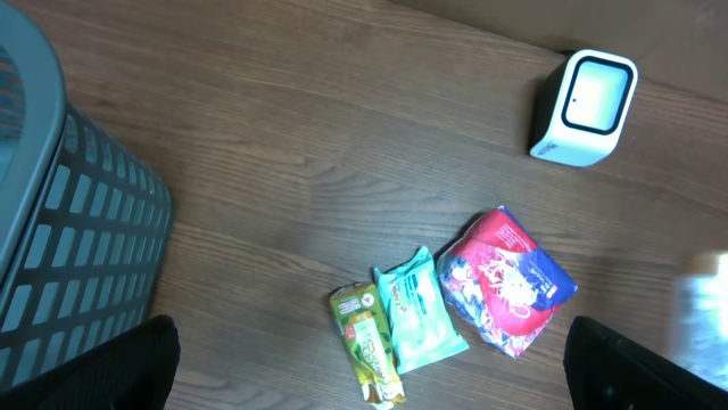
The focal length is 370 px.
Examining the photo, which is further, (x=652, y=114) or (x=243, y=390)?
(x=652, y=114)

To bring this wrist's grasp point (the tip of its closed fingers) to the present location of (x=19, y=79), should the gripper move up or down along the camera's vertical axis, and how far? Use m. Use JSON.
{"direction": "up", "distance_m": 0.099}

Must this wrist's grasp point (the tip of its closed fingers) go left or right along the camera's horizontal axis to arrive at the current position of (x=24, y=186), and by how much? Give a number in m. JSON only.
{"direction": "left", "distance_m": 0.167}

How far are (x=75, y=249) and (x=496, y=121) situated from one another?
1.581 feet

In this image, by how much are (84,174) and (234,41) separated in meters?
0.327

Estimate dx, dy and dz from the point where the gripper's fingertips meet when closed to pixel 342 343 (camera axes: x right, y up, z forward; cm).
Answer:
(-2.7, -13.3, 35.4)

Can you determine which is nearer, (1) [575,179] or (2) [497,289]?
(2) [497,289]

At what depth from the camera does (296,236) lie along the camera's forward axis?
0.464 metres

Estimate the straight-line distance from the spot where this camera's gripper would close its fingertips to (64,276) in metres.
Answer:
0.249

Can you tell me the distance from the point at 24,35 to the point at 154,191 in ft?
0.625

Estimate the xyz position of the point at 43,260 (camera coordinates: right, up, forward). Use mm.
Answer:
(-193, -32, 219)

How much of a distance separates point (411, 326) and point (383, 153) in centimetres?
22.0

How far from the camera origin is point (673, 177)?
518 mm

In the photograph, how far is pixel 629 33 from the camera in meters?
0.472

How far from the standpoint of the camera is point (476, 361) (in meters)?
0.458

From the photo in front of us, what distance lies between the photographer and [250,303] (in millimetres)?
448

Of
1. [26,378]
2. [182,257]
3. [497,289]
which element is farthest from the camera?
[182,257]

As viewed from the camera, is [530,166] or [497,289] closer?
[497,289]

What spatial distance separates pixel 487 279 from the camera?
0.415 metres

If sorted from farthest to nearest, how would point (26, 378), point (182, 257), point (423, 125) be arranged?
point (423, 125) > point (182, 257) > point (26, 378)

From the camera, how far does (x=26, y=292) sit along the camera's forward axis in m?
0.212

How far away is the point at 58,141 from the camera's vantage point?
0.192 metres

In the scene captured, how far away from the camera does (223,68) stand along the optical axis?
0.490 meters

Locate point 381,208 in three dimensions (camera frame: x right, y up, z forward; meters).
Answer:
(0.020, -0.003, 0.478)

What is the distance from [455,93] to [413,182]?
0.141 m

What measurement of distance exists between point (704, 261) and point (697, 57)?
0.273m

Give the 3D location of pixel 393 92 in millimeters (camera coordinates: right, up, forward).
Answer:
(37, 155, 504)
